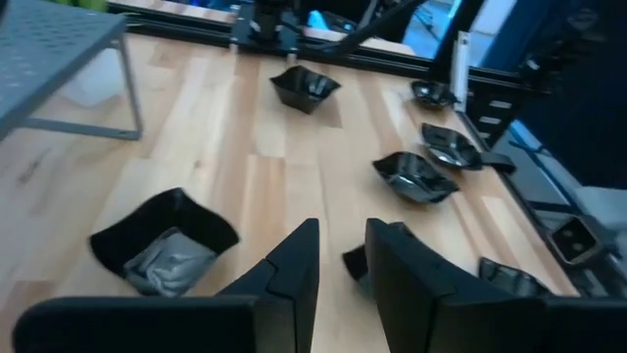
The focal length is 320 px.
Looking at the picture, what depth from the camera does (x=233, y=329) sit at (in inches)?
1.41

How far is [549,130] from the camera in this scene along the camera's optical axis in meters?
2.134

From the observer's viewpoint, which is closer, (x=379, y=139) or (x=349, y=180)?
(x=349, y=180)

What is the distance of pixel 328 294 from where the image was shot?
27.8 cm

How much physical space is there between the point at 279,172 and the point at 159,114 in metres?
0.180

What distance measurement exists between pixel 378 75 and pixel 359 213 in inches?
14.68

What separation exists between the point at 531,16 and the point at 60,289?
305.8cm

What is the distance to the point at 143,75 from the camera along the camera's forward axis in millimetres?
467

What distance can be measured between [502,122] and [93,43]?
77.6 cm

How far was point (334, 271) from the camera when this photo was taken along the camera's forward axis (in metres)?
0.296

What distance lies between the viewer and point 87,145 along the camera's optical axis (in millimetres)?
347

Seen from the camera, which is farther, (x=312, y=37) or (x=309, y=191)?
(x=312, y=37)

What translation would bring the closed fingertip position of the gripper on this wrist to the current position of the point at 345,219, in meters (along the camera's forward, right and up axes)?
(0.236, 0.022, -0.024)

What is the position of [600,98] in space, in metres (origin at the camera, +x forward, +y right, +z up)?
(1.830, 1.659, 0.472)

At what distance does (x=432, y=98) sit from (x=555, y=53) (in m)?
0.307

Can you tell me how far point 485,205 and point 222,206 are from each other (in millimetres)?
325

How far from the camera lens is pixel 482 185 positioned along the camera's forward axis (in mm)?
436

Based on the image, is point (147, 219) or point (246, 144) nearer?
point (147, 219)

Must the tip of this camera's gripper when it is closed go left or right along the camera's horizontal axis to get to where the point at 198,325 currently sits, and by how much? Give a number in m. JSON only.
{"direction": "left", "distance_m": 0.023}

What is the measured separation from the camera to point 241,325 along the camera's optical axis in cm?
3.6

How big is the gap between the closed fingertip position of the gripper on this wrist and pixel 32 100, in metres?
0.212

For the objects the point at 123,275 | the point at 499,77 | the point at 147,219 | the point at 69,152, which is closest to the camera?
the point at 123,275

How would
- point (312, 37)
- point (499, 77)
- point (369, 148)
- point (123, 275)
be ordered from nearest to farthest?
point (123, 275), point (369, 148), point (312, 37), point (499, 77)

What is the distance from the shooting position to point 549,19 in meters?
2.206

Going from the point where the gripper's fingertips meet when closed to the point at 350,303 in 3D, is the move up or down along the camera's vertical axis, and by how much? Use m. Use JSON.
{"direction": "down", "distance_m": 0.089}

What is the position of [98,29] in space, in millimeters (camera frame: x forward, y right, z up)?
(263, -182, 125)

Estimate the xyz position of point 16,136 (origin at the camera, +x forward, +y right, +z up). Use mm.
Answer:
(335, -319, 46)
